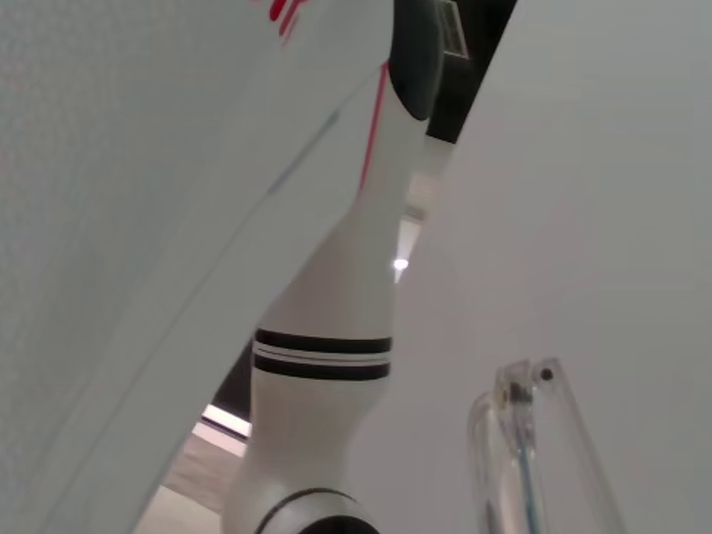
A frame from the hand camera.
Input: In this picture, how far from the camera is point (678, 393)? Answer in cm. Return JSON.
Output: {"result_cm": 71.1}
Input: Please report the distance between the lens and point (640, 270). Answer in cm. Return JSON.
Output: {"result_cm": 73.8}
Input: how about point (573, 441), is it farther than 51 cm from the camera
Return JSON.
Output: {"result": true}
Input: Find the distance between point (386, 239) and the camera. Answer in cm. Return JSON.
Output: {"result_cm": 42.8}
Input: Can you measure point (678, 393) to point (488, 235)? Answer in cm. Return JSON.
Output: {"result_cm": 19.5}
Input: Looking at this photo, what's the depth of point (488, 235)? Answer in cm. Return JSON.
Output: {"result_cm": 77.5}
